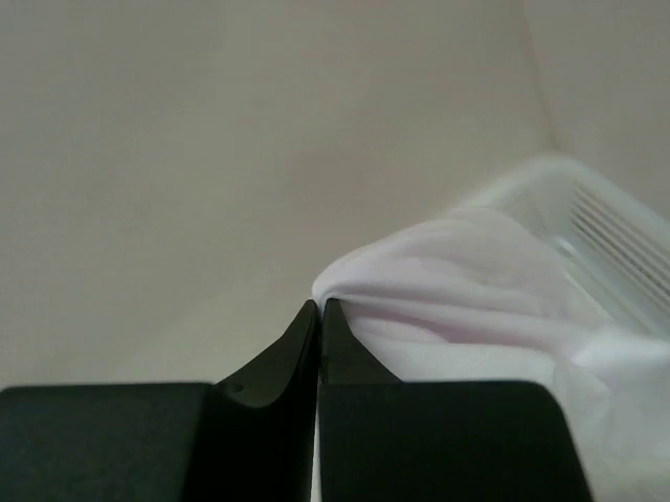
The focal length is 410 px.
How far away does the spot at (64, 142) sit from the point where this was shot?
Around 304 mm.
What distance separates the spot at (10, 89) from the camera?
Maybe 275 mm.
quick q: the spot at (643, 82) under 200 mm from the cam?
No
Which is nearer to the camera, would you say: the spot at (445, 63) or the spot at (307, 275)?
The spot at (445, 63), it seems.
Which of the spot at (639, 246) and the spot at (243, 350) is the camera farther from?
The spot at (243, 350) is the more distant one.
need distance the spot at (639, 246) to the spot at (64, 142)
That's roughly 508 mm.
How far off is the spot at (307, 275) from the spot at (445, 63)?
~253 mm
